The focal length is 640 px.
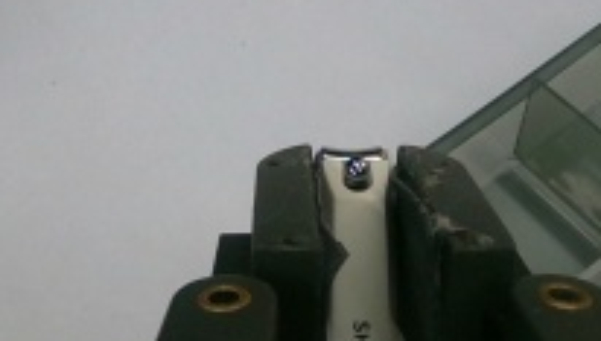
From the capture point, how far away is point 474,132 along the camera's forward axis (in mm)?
169

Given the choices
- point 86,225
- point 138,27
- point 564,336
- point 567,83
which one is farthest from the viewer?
point 138,27

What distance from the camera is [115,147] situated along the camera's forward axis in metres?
0.229

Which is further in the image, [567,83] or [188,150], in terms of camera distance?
[188,150]

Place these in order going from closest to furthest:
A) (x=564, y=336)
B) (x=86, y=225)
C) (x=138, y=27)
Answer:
(x=564, y=336)
(x=86, y=225)
(x=138, y=27)

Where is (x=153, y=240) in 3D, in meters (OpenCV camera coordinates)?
(-0.048, 0.023, 0.207)

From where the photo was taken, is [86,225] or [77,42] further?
[77,42]

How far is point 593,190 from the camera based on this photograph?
17.4 cm

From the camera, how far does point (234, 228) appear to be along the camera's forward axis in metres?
0.203

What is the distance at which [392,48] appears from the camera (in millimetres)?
233

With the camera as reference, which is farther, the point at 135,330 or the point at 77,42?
the point at 77,42

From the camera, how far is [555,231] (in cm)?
18.6

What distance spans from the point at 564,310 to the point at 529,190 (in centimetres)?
13.0

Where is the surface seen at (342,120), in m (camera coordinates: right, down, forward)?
(0.015, -0.017, 0.219)

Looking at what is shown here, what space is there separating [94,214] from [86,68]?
67mm

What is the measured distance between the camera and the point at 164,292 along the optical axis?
196 millimetres

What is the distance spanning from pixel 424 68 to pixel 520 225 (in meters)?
0.068

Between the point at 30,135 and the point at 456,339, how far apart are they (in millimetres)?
202

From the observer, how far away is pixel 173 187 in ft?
0.708

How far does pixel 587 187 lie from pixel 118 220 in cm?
14.6

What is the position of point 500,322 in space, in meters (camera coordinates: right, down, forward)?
(0.024, 0.019, 0.076)

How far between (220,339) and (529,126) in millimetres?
139

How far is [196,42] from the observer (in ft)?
0.819
